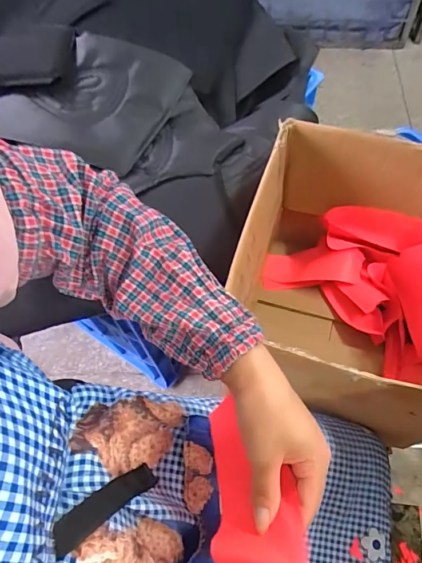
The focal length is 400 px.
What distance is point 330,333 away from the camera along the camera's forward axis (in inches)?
29.70

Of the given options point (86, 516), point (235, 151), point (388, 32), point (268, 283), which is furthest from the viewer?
point (388, 32)

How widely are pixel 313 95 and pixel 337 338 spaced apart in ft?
1.644

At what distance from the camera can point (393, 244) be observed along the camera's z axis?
2.456 ft

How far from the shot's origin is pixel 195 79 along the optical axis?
92.3 centimetres

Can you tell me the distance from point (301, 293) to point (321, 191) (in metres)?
0.191

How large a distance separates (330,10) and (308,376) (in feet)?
5.744

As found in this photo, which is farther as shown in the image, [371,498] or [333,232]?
[333,232]

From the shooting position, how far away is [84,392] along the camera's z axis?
37.5 centimetres

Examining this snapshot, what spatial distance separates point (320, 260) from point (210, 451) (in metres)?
0.485

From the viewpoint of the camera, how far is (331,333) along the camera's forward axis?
0.754 metres

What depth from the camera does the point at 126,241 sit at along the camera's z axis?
0.347 metres

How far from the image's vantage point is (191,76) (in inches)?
36.21

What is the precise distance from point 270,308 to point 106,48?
2.058 feet

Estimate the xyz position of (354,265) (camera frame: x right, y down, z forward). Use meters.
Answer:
(0.281, -0.026, 0.771)

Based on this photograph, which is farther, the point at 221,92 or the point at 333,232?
the point at 221,92

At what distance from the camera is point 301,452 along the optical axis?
0.893ft

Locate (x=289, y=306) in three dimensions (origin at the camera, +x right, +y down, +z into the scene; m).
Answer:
(0.159, 0.057, 0.790)

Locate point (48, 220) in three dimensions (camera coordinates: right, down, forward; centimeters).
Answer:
(-11.5, -3.9, 31.4)

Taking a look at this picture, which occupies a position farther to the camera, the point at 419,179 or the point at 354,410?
the point at 419,179

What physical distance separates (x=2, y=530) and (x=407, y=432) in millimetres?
532

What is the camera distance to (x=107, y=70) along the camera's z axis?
0.883 m

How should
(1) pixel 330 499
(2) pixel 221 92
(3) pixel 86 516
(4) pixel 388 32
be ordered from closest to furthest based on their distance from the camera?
(3) pixel 86 516, (1) pixel 330 499, (2) pixel 221 92, (4) pixel 388 32
